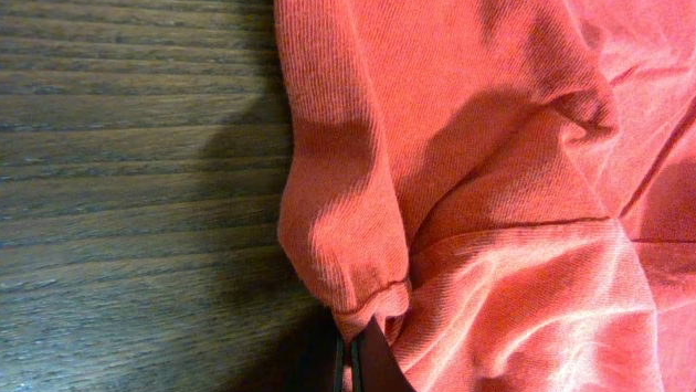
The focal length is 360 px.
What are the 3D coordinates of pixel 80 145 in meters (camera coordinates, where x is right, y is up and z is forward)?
(-0.060, 0.011, 0.080)

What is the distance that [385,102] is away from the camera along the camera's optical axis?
0.100 metres

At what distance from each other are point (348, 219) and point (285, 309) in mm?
37

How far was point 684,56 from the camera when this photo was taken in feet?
0.447

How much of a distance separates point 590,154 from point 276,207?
0.105 metres

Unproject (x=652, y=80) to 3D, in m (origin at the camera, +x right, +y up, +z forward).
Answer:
(0.117, 0.044, 0.135)

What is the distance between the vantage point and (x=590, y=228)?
0.115 m

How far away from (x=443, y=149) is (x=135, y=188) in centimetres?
8.4

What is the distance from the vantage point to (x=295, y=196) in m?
0.089

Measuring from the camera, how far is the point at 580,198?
11.3cm

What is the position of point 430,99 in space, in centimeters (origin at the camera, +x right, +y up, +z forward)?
(2.4, 2.8, 10.6)

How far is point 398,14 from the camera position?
3.79 inches

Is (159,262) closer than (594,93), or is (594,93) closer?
(159,262)

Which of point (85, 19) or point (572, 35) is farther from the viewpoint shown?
point (572, 35)

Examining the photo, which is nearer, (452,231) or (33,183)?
(33,183)

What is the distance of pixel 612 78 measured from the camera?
12.8 cm

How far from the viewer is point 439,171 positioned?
0.358 feet

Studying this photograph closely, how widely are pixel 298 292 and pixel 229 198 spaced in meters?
0.034

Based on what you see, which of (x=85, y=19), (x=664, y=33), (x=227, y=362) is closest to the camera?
(x=85, y=19)

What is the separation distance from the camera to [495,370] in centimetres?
12.2

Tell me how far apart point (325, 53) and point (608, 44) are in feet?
0.334

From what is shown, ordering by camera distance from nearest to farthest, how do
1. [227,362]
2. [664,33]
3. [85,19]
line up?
1. [85,19]
2. [227,362]
3. [664,33]

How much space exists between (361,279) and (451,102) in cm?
5.9
